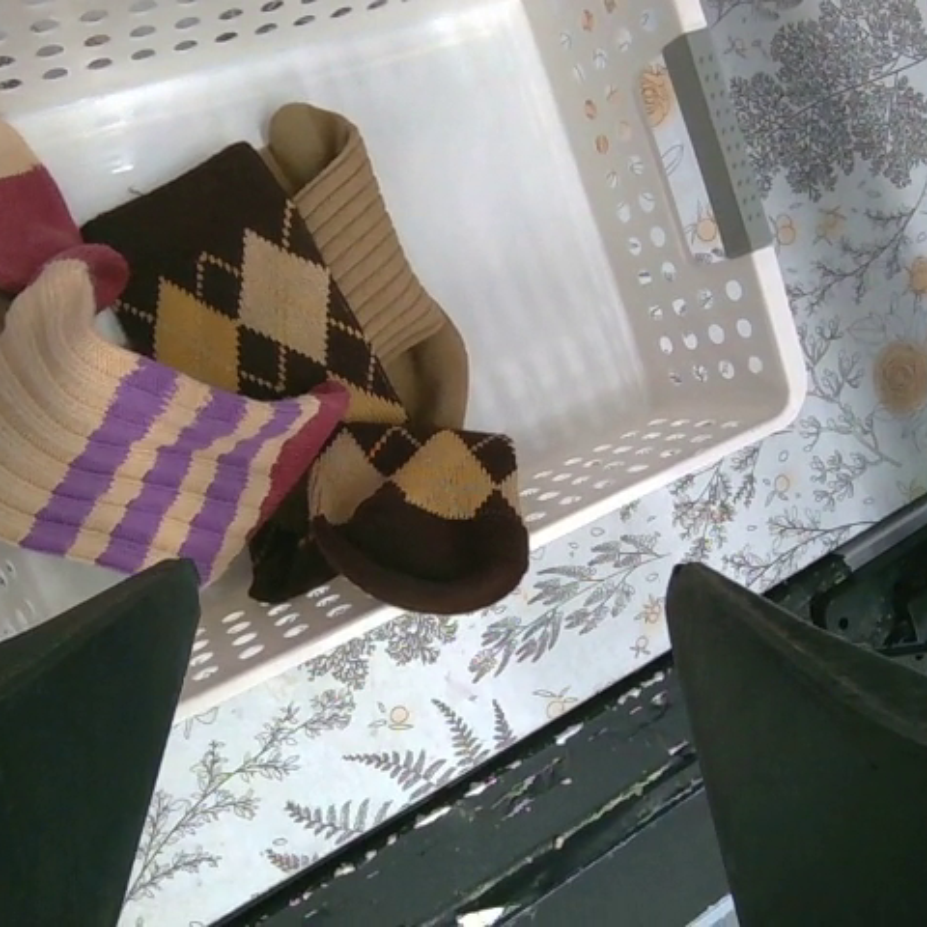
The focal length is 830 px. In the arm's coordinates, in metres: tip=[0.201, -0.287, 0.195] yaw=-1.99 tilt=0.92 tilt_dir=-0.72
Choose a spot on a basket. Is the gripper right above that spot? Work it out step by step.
Basket: pixel (705, 367)
Spot straight below the gripper: (277, 521)
Offset right in the picture: about 0.170 m
Offset up in the picture: about 0.060 m
Picture right, in the arm's axes = (cos(yaw), sin(yaw)) = (cos(-1.99), sin(-1.99)) = (-0.407, -0.913)
Picture up, in the arm's axes = (-sin(yaw), cos(yaw)) = (0.913, -0.407)
Move = offset right * picture right + offset up * picture up = 0.170 * (-0.407, -0.913) + 0.060 * (0.913, -0.407) = (-0.014, -0.180) m
New position = tip + move = (0.201, -0.287) + (-0.014, -0.180) = (0.187, -0.467) m
Distance to move = sqrt((-0.014)^2 + (-0.180)^2) = 0.181 m
Lined up (within 0.02 m)? 0.181 >= 0.02, so no
